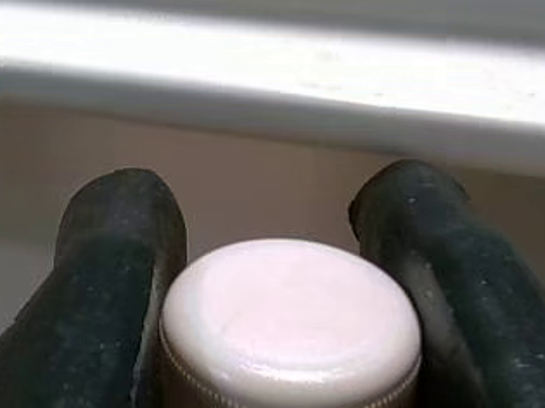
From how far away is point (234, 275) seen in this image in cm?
7.4

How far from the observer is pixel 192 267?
0.246 ft

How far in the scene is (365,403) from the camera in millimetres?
67

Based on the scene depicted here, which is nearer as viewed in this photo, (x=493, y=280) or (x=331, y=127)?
(x=493, y=280)

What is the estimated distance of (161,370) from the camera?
69 millimetres

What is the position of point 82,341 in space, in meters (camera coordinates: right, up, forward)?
(-0.017, -0.012, 0.061)

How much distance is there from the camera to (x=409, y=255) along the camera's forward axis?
79 mm

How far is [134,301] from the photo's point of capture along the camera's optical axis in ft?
0.221

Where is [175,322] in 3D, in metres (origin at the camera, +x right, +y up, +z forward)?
(-0.010, -0.012, 0.069)

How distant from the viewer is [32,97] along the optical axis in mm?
114

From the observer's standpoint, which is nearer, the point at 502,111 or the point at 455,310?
the point at 455,310

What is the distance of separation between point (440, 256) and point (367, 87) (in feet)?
0.129

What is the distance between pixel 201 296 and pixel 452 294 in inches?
0.97

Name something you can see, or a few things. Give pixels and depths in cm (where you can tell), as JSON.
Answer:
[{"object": "white shelf rail", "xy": [227, 71]}, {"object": "white cap", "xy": [288, 339], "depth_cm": 6.8}]

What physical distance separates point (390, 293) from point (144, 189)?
0.113 ft

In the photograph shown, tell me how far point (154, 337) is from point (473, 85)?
6.4 centimetres

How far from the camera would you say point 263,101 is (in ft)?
0.350
